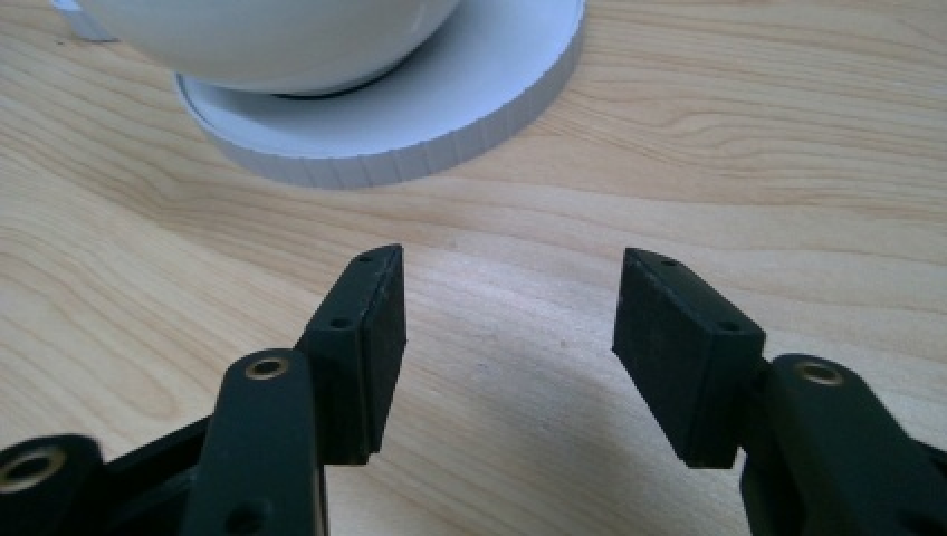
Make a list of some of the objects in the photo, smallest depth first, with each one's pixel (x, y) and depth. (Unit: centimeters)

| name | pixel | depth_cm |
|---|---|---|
| white ceramic cup | [244, 45] | 12.6 |
| white round coaster | [494, 65] | 17.0 |

